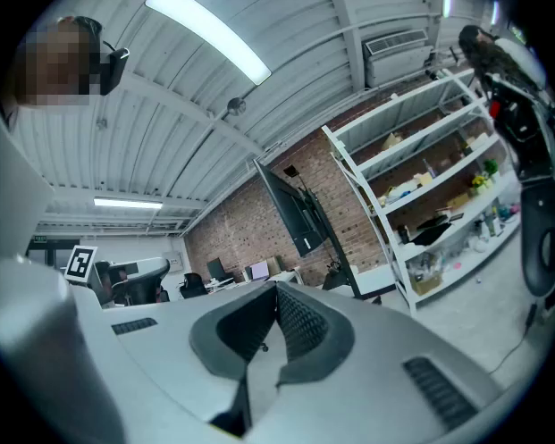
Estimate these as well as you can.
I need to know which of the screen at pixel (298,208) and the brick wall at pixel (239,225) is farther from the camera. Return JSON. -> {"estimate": "brick wall"}
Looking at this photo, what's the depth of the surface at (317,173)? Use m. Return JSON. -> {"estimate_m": 1.84}
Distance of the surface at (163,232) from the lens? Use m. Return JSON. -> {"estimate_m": 3.17}
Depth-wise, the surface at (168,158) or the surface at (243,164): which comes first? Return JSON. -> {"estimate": "surface at (168,158)"}
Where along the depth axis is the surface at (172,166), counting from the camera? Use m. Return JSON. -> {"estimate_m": 1.81}
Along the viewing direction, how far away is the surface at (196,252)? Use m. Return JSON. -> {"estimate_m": 3.53}
